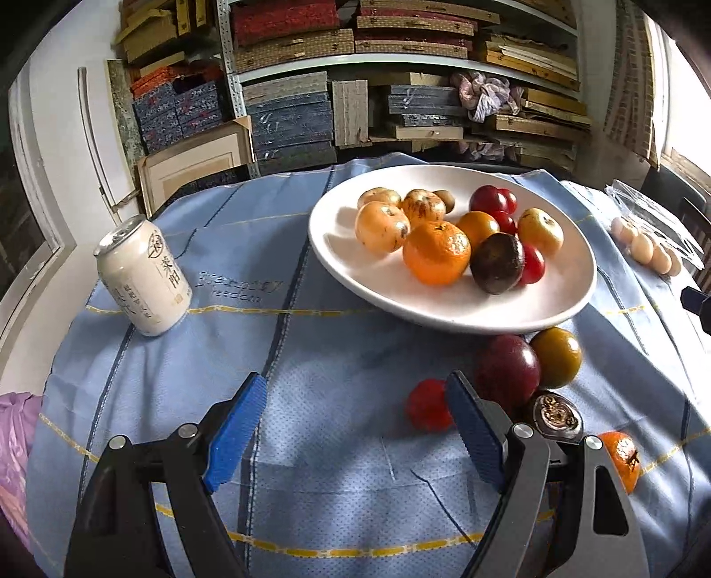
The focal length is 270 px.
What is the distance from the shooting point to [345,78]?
98.5 cm

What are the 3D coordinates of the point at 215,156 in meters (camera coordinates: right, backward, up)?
(-0.647, -0.999, 0.670)

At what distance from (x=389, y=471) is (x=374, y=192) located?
22.4 cm

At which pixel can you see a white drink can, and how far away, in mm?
[142,276], 153 mm

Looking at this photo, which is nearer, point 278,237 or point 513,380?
point 513,380

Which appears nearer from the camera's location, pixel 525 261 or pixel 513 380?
pixel 513 380

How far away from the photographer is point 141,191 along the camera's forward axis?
102.6 centimetres

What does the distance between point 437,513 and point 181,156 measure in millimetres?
1463

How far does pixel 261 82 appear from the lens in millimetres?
887

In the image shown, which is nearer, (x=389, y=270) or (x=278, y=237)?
(x=389, y=270)

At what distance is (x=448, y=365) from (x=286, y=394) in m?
0.097

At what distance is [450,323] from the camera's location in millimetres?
133

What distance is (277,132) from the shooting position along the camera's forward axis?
107.1 cm

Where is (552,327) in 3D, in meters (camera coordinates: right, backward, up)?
(0.112, -0.128, -0.014)

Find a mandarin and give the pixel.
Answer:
(620, 458)

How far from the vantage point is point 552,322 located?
12.6 cm

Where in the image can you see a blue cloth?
(311, 356)

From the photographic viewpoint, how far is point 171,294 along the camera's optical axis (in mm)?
182

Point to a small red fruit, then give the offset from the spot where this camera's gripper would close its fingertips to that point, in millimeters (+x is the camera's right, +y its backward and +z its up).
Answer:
(427,405), offset (34, 10, -14)

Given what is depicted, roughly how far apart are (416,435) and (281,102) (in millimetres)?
1352

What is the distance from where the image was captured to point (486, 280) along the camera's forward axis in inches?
6.73

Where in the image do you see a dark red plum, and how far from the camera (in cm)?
(507, 369), 11.4 cm

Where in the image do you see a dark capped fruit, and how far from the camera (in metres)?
(558, 416), 0.103 metres
